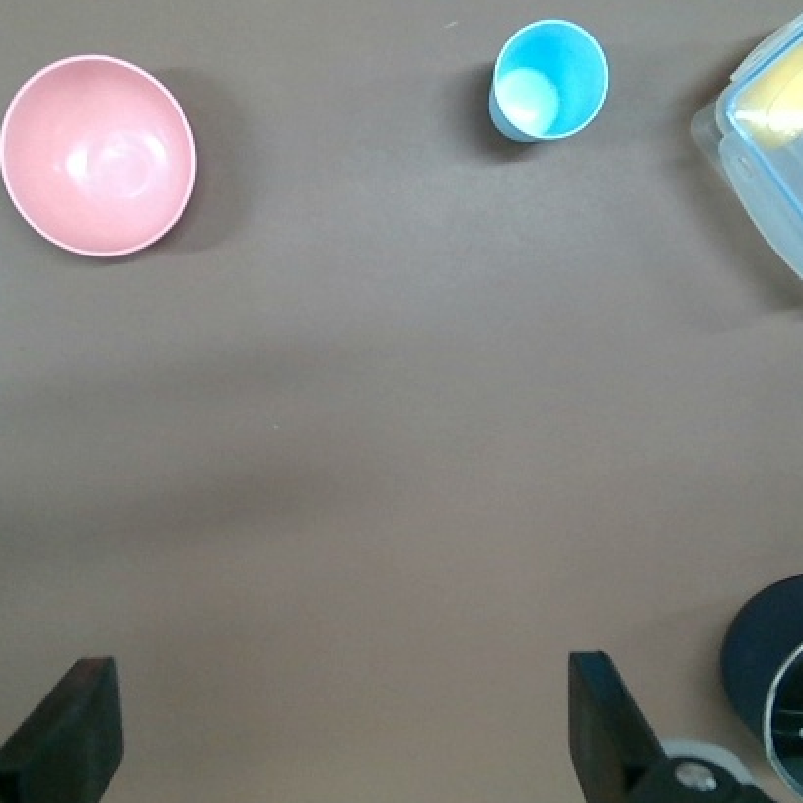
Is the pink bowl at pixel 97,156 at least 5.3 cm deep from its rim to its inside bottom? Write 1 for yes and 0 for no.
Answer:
0
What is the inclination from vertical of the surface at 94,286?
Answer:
90 deg
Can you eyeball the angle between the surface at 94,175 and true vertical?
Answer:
81 deg
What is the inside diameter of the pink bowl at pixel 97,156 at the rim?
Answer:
12.3 cm
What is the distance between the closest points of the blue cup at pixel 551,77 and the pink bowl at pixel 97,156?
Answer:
20.5 cm
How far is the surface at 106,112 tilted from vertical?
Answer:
64 deg
